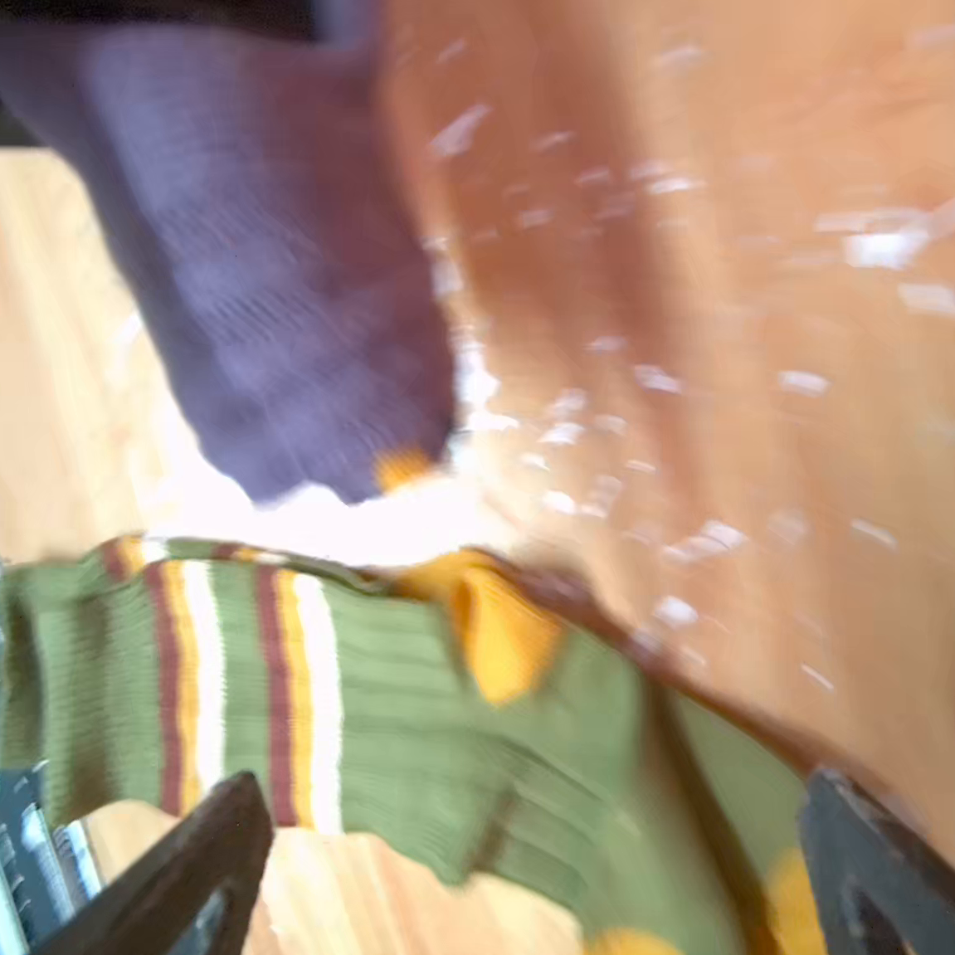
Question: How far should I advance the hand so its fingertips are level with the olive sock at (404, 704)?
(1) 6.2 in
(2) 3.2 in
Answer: 2

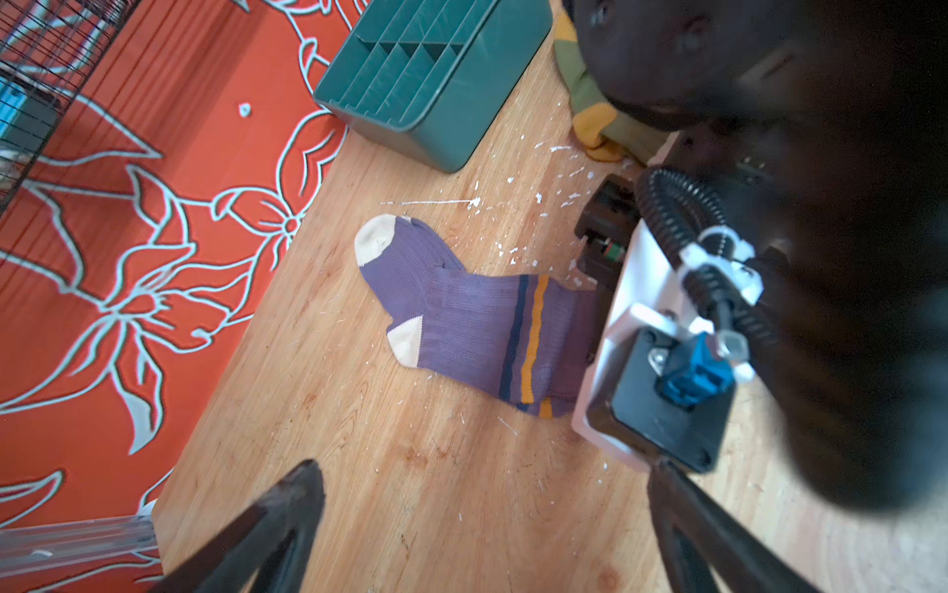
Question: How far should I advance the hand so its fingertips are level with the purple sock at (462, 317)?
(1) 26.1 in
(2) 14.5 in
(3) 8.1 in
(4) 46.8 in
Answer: 3

